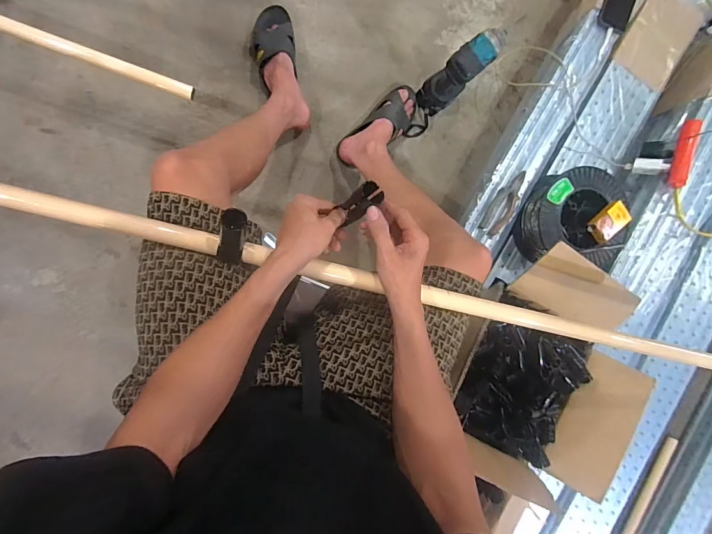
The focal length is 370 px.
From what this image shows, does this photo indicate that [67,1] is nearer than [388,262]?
No

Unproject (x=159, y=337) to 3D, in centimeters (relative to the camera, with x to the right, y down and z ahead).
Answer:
(-24.5, 8.8, 44.2)

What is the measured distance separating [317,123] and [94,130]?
524 millimetres

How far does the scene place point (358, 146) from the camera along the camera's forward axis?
0.87 m

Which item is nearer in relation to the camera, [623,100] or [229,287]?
[229,287]

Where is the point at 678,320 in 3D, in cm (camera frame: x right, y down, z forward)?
(90.4, 15.4, 108.7)

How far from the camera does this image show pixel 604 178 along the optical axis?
906 mm

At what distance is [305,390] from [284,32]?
32.79 inches

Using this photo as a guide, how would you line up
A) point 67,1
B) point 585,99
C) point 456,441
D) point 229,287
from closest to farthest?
point 456,441 < point 229,287 < point 67,1 < point 585,99

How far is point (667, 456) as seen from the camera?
3.824 feet

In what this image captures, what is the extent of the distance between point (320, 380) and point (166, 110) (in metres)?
0.76

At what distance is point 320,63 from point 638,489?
58.54 inches

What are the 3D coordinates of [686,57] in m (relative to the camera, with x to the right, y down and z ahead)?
(0.910, -0.579, 1.088)

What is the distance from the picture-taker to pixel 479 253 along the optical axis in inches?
23.70

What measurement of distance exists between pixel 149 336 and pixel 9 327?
618mm

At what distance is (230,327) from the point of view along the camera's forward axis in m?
0.38

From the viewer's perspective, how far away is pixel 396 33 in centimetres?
97.2

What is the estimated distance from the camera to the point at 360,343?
502 millimetres

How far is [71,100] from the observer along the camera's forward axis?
2.635 ft

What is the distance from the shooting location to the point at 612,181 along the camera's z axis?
90.7 cm

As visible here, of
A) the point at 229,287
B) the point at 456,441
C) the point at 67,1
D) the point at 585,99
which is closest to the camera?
the point at 456,441

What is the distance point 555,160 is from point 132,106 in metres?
1.05
